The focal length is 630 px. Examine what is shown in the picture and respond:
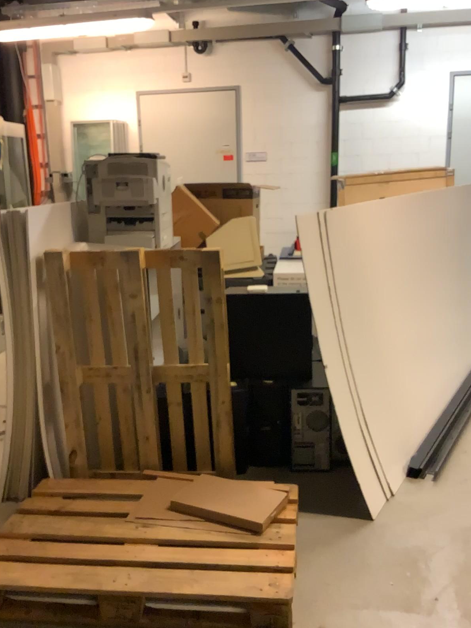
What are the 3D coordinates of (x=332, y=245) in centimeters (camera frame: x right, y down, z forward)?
(46, -32, 300)

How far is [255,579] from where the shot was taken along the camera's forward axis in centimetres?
224

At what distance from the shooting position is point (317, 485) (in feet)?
10.3

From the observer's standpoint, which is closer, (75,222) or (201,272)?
(201,272)

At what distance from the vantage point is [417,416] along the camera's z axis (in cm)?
370

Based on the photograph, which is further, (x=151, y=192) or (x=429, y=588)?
(x=151, y=192)

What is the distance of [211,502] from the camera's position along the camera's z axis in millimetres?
2651

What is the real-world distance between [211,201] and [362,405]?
7.48 feet

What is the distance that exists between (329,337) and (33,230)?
4.70ft

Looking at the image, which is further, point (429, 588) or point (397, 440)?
point (397, 440)

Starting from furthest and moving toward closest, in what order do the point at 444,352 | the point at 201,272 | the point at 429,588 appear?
the point at 444,352
the point at 201,272
the point at 429,588

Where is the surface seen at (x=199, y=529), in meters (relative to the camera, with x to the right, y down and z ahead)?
(-0.14, 0.85, 2.49)

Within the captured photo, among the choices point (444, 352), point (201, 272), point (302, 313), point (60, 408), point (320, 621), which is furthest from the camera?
point (444, 352)

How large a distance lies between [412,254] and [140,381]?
1.90m

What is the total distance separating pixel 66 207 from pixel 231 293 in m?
0.99

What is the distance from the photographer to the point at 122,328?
10.0 ft

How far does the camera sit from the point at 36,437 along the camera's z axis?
3062mm

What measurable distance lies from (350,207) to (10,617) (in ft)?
7.73

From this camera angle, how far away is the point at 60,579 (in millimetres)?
2249

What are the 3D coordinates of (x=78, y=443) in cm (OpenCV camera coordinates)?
(-78, 64, 315)

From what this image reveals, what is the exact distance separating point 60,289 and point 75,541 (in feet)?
3.78

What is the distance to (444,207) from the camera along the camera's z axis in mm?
4405

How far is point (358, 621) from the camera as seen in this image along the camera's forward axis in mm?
2189
